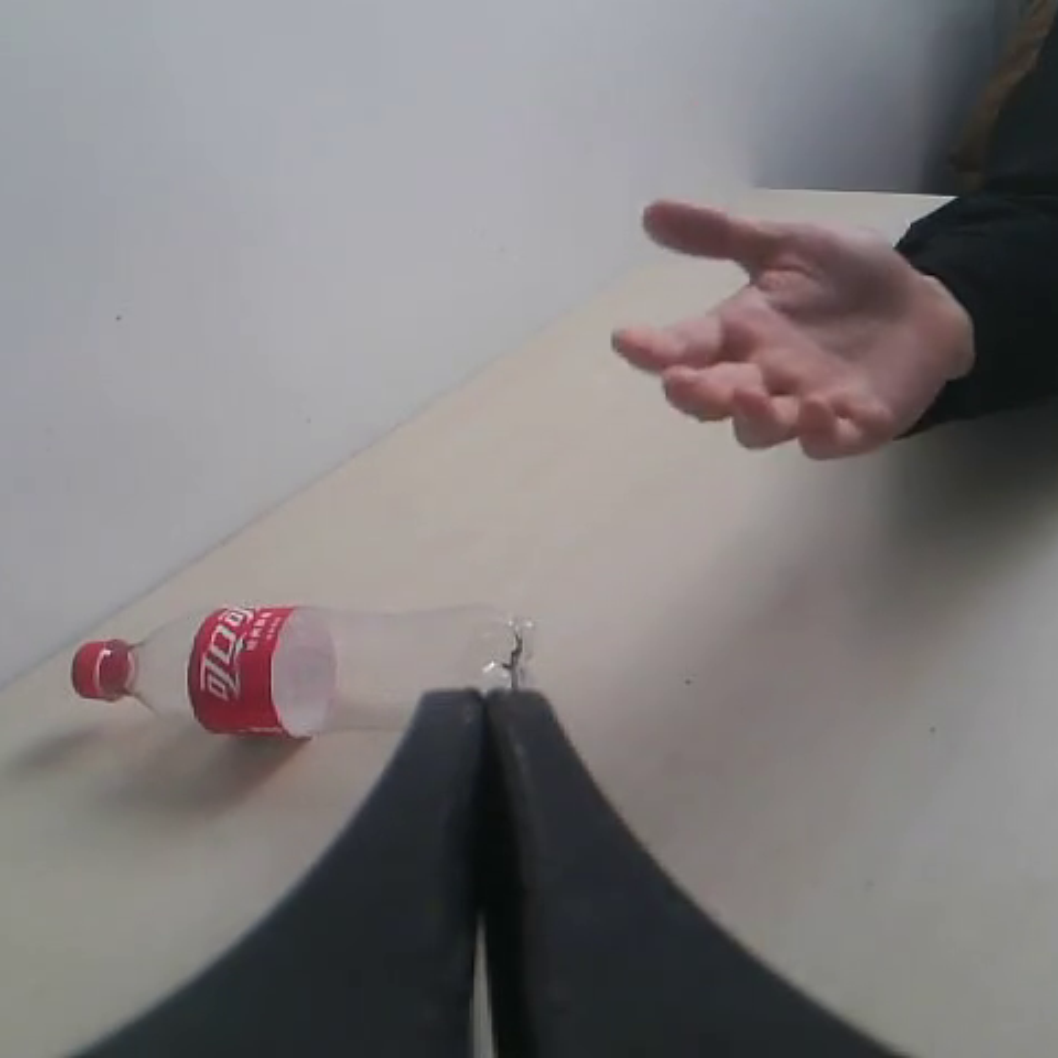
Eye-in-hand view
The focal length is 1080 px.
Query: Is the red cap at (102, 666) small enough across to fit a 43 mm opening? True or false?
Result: true
